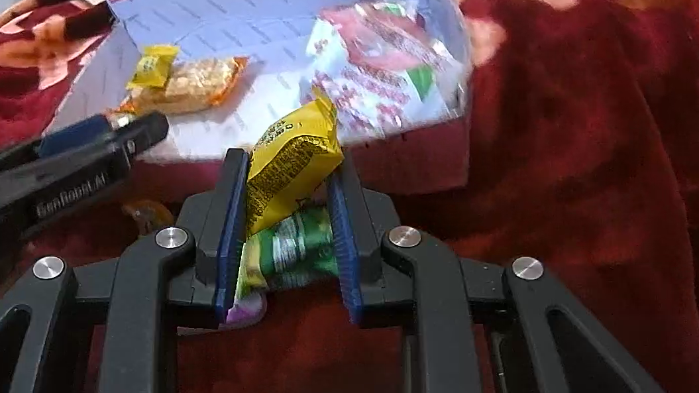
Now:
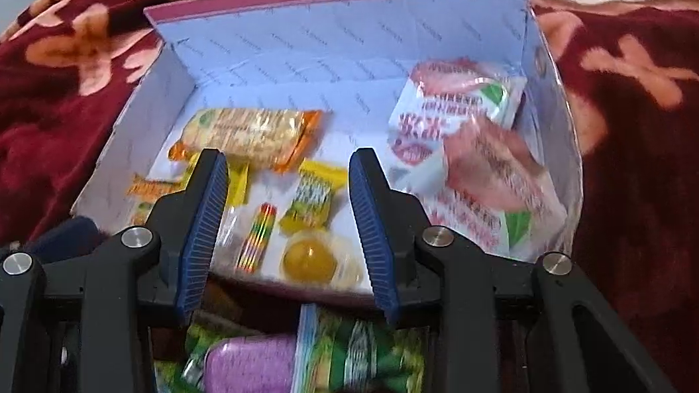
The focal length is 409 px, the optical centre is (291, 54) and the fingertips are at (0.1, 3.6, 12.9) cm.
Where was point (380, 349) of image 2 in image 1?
[307, 227]
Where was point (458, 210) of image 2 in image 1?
[365, 81]
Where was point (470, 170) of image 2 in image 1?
[366, 45]
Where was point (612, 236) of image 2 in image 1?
[524, 117]
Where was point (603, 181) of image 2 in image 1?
[507, 73]
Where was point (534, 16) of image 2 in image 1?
out of view
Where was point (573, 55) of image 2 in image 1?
out of view
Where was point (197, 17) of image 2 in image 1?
out of view
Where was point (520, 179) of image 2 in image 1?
[412, 43]
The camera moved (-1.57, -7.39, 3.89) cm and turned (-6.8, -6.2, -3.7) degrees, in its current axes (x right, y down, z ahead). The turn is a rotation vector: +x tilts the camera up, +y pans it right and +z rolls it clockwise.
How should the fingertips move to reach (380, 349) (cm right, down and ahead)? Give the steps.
Same point in image 1: (307, 227)
Lens distortion: too large to triangulate
Depth by eye ≈ 14.6 cm
Right of the camera ≈ 4.0 cm
Down from the camera ≈ 13.3 cm
Offset = (right, down, depth) - fingertips = (4.0, 13.3, 14.6) - (0.1, 3.6, 12.9) = (3.9, 9.7, 1.7) cm
Would the fingertips close on that exact spot? no
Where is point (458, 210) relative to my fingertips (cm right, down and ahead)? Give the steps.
Same point in image 1: (365, 81)
Lens distortion: too large to triangulate
Depth by eye ≈ 16.4 cm
Right of the camera ≈ 7.5 cm
Down from the camera ≈ 7.0 cm
Offset = (right, down, depth) - fingertips = (7.5, 7.0, 16.4) - (0.1, 3.6, 12.9) = (7.4, 3.4, 3.5) cm
Would the fingertips close on that exact spot? no
